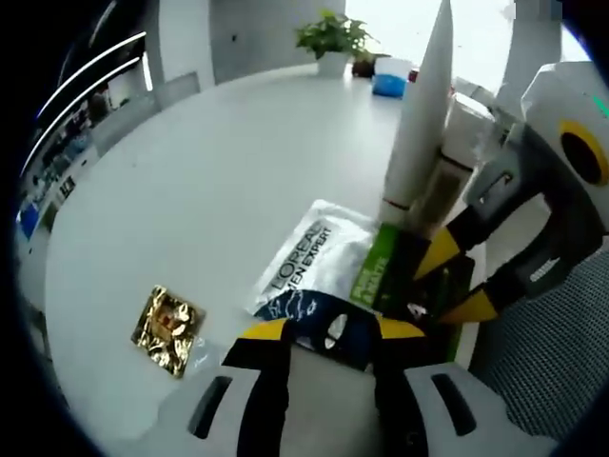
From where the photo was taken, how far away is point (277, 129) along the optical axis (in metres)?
0.30

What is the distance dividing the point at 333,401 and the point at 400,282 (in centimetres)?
9.7

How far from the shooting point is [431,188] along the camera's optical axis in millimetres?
128

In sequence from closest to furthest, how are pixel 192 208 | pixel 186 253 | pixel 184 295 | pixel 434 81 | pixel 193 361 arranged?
1. pixel 434 81
2. pixel 193 361
3. pixel 184 295
4. pixel 186 253
5. pixel 192 208

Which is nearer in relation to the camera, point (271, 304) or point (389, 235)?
point (271, 304)

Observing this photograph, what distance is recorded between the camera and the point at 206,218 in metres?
0.18

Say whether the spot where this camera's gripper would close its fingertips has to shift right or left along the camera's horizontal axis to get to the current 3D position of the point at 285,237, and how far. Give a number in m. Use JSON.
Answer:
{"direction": "left", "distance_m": 0.029}

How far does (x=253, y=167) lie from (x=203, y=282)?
0.15 metres

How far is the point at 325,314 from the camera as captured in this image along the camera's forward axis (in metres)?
0.13

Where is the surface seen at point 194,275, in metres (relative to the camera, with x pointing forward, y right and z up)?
(0.141, -0.108, -0.034)

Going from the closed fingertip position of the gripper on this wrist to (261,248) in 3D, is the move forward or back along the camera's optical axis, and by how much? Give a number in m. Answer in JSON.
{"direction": "forward", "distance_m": 0.035}

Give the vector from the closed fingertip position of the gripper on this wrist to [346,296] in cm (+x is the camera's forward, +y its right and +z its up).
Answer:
(1.0, 1.8, 0.8)

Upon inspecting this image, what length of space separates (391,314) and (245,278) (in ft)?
0.36

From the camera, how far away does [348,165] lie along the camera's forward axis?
0.23m

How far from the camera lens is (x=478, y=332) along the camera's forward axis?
114mm

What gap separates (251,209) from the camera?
0.18 m

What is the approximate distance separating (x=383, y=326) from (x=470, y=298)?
6.0 centimetres

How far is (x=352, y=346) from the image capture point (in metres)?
0.11

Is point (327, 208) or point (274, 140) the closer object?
point (327, 208)

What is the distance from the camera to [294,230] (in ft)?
0.56

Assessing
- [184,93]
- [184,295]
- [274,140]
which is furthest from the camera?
[184,93]

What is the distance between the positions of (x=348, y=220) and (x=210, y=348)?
154 mm

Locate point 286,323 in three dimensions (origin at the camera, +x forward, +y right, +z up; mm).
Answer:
(108, -22, -51)

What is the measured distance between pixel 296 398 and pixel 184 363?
0.277 feet

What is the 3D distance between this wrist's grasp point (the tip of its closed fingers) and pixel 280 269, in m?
0.04

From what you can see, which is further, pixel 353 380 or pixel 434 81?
pixel 353 380

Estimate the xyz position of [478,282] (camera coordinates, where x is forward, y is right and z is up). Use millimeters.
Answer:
(141, 140, -43)
